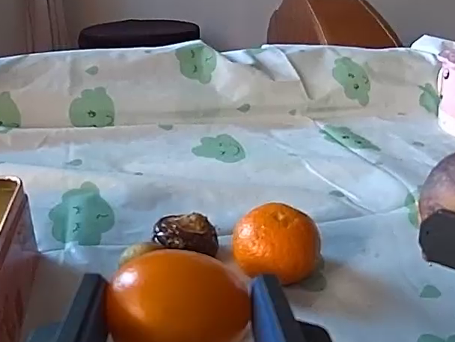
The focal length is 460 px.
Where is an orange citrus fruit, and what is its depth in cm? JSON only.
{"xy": [178, 312], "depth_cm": 10.4}
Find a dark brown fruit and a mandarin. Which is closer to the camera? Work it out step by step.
Dark brown fruit: pixel (185, 232), depth: about 24.1 cm
Mandarin: pixel (277, 243), depth: about 21.8 cm
Depths: 21.8 < 24.1
Closer to the camera: mandarin
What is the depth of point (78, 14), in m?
2.518
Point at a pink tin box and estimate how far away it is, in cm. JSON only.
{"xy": [1, 280], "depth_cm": 18.1}
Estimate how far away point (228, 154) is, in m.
0.383
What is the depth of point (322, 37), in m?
1.327
